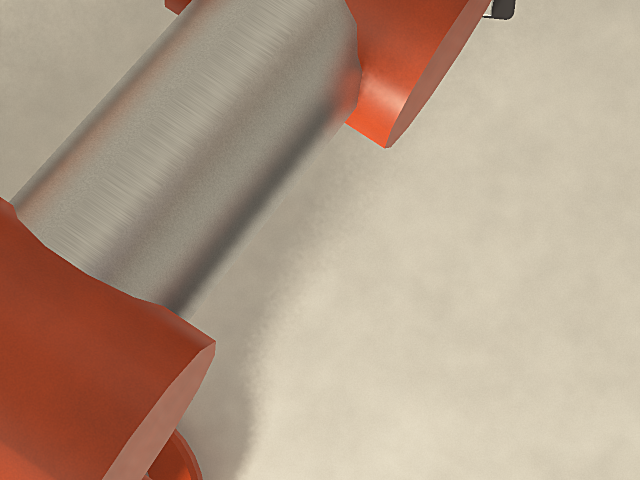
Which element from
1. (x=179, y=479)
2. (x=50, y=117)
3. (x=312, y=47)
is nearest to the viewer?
(x=312, y=47)

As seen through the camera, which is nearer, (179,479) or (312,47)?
(312,47)

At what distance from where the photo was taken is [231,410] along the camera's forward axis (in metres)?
1.034

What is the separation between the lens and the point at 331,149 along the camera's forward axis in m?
1.052

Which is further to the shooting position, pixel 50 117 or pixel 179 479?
pixel 50 117

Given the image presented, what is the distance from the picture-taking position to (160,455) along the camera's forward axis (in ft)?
3.270

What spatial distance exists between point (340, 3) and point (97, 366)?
19.3 cm

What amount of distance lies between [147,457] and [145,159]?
11.4 cm

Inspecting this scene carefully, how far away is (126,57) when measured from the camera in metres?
1.065

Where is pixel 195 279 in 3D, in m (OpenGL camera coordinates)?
(-0.047, -0.015, -0.565)

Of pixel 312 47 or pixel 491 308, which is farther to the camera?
pixel 491 308

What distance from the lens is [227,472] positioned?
102.9cm

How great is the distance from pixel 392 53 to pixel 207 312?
0.459 metres

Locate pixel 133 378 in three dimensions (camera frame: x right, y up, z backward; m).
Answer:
(-0.063, -0.047, -0.507)

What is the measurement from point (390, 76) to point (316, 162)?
436 millimetres

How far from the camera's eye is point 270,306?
40.98 inches

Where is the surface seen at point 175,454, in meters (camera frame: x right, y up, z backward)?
(-0.096, -0.142, -0.997)

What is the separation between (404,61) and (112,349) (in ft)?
0.602

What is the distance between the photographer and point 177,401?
555 mm

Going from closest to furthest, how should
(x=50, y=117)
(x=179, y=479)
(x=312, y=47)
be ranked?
(x=312, y=47) → (x=179, y=479) → (x=50, y=117)

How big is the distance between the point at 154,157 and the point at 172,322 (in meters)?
0.064

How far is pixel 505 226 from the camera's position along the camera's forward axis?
104.2cm

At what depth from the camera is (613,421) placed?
1024 millimetres
